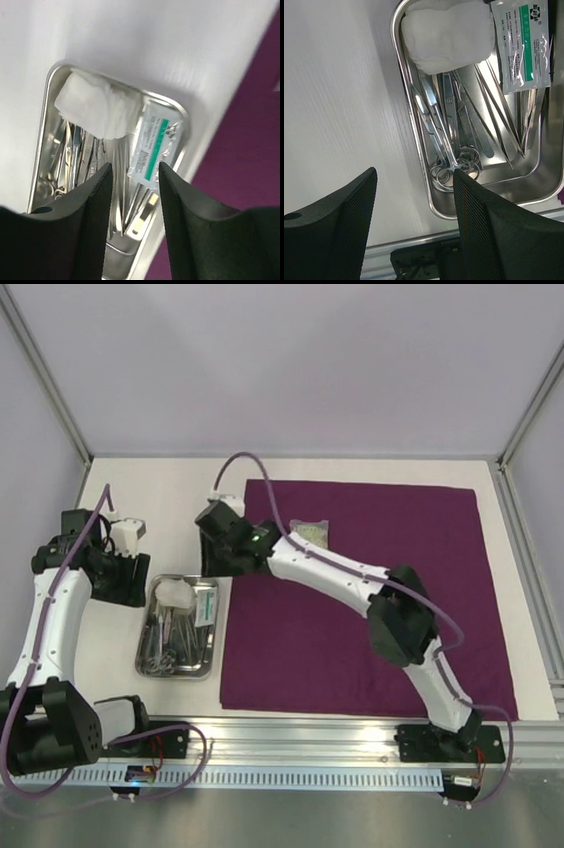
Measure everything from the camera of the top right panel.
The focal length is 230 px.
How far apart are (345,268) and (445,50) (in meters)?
0.18

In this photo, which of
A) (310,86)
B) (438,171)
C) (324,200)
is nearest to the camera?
(324,200)

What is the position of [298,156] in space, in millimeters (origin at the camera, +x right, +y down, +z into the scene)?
(-152, 20, 270)

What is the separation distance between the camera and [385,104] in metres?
0.25

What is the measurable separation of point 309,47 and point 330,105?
0.06 meters

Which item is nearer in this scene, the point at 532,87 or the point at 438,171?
the point at 532,87

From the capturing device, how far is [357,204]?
0.10 meters

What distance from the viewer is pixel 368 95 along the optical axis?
0.813 ft

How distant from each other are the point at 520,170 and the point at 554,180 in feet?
0.14

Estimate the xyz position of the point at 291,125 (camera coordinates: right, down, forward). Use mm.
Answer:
(-152, -17, 253)

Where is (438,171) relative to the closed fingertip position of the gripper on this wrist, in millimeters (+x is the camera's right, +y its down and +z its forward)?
(24, 18, 139)

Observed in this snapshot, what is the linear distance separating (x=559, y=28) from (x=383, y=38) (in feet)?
0.54

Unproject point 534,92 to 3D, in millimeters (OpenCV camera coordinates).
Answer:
(121, -53, 254)

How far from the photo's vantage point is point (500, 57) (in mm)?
241

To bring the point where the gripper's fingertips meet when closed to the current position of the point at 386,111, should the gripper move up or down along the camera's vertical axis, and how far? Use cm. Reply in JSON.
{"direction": "up", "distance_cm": 5.4}

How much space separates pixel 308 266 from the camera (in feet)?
0.19

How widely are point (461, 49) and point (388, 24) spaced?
79mm

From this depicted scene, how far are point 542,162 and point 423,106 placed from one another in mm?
169

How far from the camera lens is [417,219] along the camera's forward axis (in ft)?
1.06

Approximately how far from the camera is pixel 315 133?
0.26 m

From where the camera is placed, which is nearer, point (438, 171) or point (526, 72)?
point (526, 72)

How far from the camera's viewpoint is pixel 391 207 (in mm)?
312

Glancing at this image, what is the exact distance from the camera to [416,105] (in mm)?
252

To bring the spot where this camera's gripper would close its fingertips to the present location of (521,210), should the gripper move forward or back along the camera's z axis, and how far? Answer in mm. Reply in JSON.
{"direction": "back", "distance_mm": 66}

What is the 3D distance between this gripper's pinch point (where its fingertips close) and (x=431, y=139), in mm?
125

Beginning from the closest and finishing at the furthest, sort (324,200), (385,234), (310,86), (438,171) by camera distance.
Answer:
(324,200) < (310,86) < (438,171) < (385,234)
